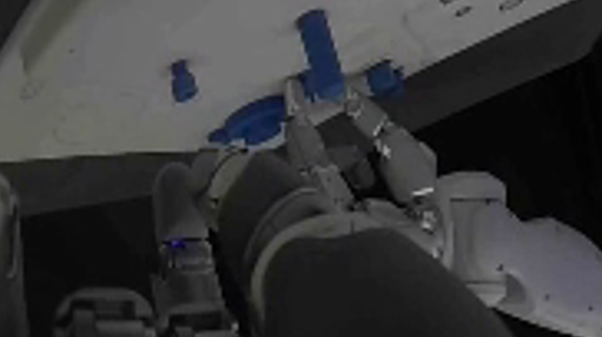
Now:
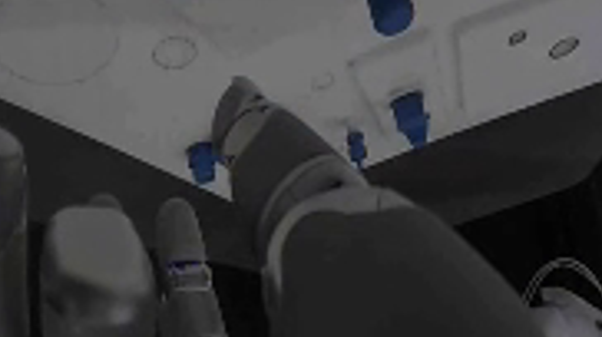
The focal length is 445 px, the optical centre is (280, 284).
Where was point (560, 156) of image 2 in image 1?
[550, 49]
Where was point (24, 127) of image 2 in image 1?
[81, 166]
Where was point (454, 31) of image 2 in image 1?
[405, 19]
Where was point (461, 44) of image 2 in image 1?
[413, 27]
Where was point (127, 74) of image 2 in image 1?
[154, 117]
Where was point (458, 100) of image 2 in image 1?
[424, 52]
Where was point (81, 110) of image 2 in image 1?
[124, 142]
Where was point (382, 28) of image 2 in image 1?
[323, 97]
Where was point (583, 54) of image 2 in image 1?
out of view
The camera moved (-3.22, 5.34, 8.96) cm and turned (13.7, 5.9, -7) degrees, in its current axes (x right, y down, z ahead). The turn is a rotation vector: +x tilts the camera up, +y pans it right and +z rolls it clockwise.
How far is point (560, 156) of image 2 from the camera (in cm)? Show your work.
In image 1: (550, 49)
Lens distortion: too large to triangulate
Depth ~ 52.0 cm
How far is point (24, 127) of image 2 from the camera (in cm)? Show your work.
In image 1: (81, 166)
Lens distortion: too large to triangulate
Depth ~ 23.3 cm
